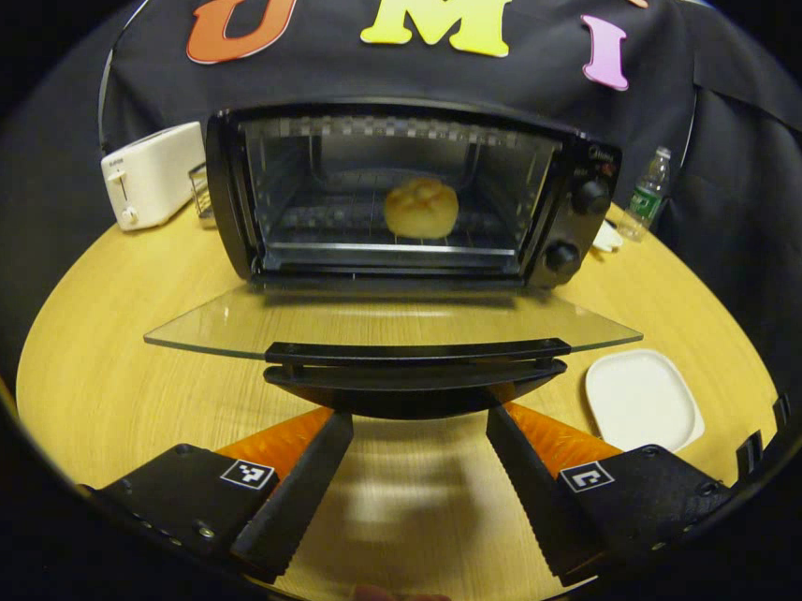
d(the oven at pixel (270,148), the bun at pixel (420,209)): 0.158 metres.
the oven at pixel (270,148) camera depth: 0.221 metres.
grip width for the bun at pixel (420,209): 0.070 metres.
